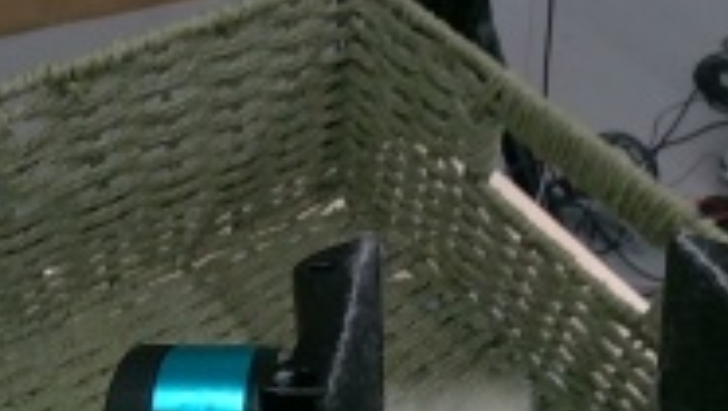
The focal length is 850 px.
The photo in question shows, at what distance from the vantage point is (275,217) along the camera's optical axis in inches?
15.32

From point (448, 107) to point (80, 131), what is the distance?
126mm

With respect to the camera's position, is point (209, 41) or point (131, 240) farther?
point (131, 240)

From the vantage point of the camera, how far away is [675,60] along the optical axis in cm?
179.5

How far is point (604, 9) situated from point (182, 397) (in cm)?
199.0

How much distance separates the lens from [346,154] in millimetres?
385

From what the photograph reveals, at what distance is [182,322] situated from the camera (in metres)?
0.34

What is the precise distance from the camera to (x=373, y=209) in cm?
38.3

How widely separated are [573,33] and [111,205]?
5.454ft

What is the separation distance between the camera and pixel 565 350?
302mm

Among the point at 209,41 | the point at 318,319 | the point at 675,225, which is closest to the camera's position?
the point at 318,319

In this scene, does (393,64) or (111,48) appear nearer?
(111,48)

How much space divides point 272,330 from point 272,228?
0.06 metres

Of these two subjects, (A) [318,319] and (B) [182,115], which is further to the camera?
(B) [182,115]

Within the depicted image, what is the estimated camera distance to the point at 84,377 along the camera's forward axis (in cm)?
32.3

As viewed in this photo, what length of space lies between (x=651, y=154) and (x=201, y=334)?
1343 millimetres

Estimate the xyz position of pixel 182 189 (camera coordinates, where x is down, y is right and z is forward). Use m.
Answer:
(-0.005, -0.070, 0.342)

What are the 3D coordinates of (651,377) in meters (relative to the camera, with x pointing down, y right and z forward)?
(0.057, 0.095, 0.269)

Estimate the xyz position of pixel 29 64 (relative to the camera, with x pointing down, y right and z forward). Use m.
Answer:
(-0.242, -0.580, 1.565)

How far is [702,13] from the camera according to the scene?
1949mm

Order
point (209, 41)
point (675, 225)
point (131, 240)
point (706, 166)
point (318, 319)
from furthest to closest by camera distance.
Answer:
point (706, 166) > point (131, 240) > point (209, 41) > point (675, 225) > point (318, 319)

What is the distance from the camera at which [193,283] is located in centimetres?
36.0

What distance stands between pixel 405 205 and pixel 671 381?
25.4 centimetres
